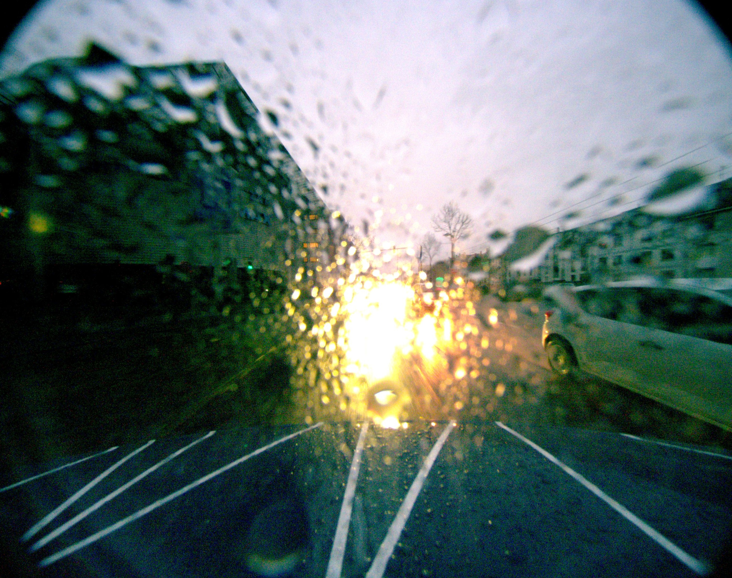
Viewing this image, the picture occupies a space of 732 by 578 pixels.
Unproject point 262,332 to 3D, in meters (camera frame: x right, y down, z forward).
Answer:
(-3.91, 1.49, 9.57)

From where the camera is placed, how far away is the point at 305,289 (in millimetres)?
52924

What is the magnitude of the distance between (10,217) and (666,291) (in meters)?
76.2

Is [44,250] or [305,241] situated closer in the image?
[44,250]

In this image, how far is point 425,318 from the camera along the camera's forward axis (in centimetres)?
1565

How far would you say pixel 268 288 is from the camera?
98.1 feet

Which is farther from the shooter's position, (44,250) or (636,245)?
(636,245)

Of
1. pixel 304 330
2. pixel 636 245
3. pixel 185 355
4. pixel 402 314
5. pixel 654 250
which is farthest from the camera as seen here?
pixel 636 245

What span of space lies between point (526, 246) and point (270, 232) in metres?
69.1

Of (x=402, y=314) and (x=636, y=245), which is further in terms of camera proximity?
(x=636, y=245)

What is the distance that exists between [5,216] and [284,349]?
160 feet

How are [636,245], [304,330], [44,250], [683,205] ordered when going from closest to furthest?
[304,330], [44,250], [683,205], [636,245]

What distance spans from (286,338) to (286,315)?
6.30 meters

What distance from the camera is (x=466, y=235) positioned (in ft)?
79.0

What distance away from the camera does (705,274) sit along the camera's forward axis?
103 ft

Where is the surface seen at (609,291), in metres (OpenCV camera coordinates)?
(30.45, -0.04, 32.30)

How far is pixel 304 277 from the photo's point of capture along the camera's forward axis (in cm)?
5288

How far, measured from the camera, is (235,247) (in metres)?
29.9

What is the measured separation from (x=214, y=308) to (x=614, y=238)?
2348 inches

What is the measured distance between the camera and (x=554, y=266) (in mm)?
59273

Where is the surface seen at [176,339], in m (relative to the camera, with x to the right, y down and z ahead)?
(-5.73, 1.44, 7.72)

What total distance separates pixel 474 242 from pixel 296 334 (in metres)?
20.1

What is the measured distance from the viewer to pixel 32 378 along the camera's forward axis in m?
4.09
